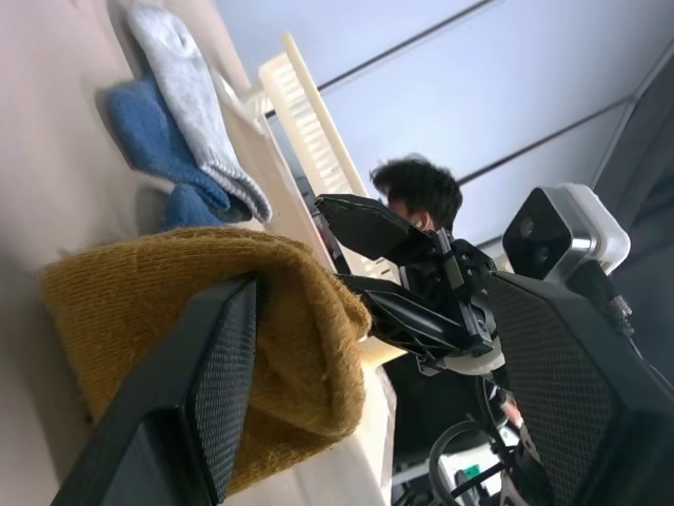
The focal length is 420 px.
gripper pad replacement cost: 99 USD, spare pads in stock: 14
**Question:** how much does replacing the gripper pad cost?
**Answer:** 99 USD

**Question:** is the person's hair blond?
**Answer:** No, the person's hair is dark.

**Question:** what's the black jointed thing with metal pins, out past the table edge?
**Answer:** It looks like another robot gripper.

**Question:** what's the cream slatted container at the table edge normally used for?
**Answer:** It's normally used for holding or storing things.

**Question:** Is point <294, 54> at a shallower depth than point <253, 431>? Return a boolean.
**Answer:** False

**Question:** Is the folded yellow sock located at <305, 348> more remote from the camera than point <381, 484>? Return a boolean.
**Answer:** False

**Question:** For this photo, is point <56, 413> or point <210, 472> closer to the camera?
**Answer:** Point <210, 472>.

